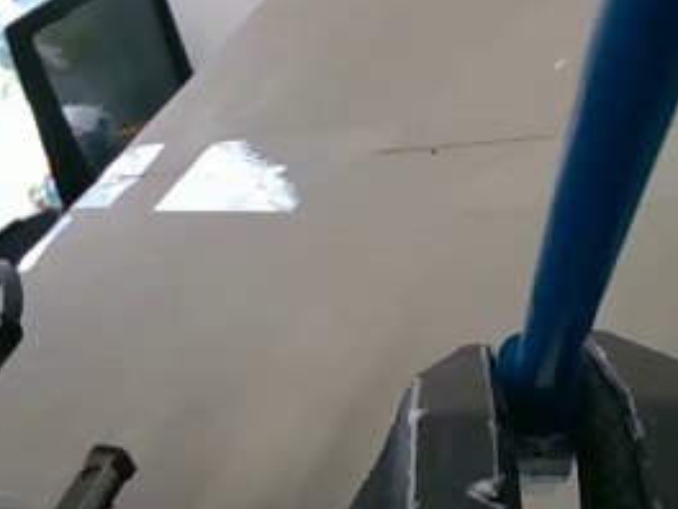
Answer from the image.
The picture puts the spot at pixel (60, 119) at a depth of 110.4 centimeters.
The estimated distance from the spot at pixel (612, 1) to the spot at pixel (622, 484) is 3.4 centimeters.
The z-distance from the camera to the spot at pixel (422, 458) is 7.2 centimeters.
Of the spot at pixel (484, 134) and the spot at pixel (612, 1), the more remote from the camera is the spot at pixel (484, 134).
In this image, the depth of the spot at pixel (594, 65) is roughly 6.4 centimeters.
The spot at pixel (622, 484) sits 7.1 centimeters from the camera.
